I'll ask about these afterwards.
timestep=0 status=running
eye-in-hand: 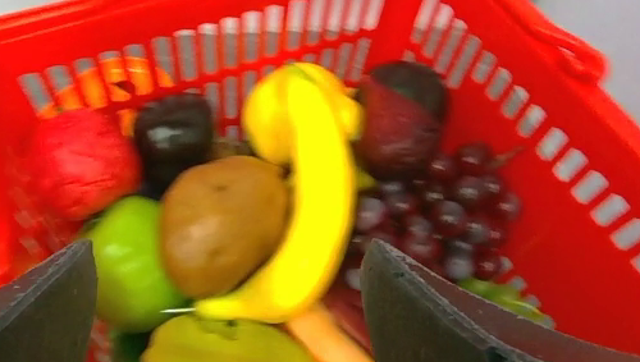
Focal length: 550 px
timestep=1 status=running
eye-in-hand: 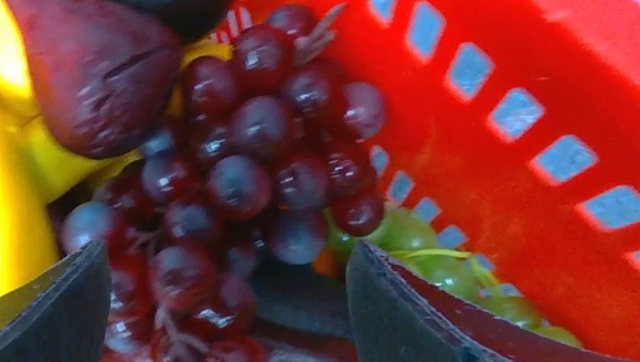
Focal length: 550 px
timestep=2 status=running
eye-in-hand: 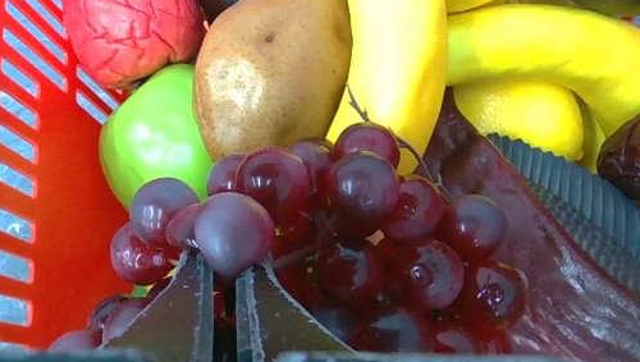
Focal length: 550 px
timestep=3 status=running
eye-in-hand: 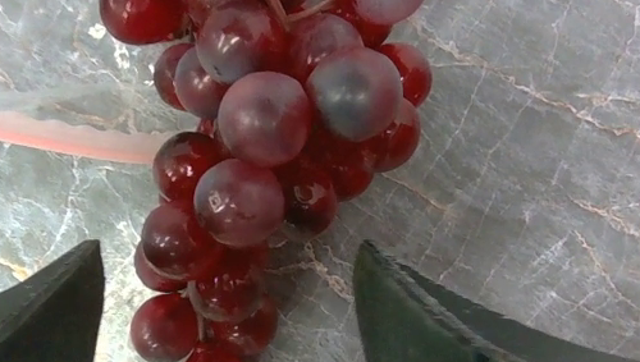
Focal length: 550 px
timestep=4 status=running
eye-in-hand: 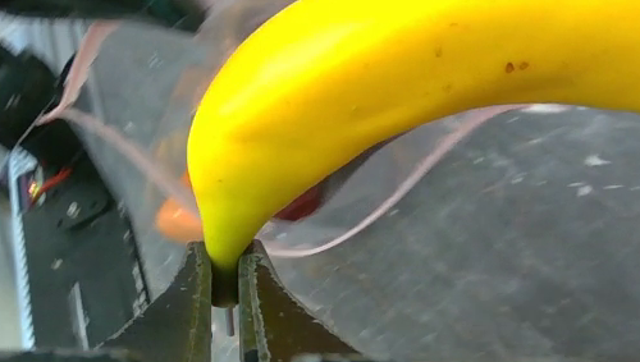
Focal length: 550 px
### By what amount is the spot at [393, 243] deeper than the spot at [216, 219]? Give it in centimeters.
About 30.7 cm

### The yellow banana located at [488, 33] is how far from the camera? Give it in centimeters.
About 9.9 cm

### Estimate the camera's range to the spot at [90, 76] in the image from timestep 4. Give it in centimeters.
About 62.1 cm

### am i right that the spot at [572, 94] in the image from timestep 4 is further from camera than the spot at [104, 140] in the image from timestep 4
No

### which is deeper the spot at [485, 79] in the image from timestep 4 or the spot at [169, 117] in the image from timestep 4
The spot at [169, 117] in the image from timestep 4

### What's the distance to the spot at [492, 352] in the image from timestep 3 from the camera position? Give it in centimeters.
About 7.9 cm

